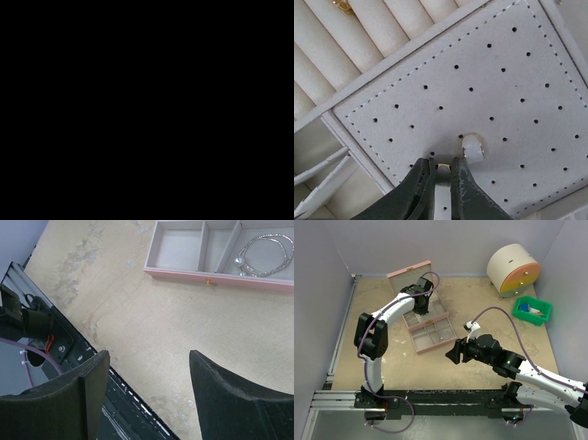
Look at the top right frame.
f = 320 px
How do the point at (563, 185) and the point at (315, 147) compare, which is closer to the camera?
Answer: the point at (563, 185)
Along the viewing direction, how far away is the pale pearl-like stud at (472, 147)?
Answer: around 144 millimetres
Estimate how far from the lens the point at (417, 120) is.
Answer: around 144 millimetres
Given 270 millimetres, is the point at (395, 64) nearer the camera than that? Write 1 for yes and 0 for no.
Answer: 1
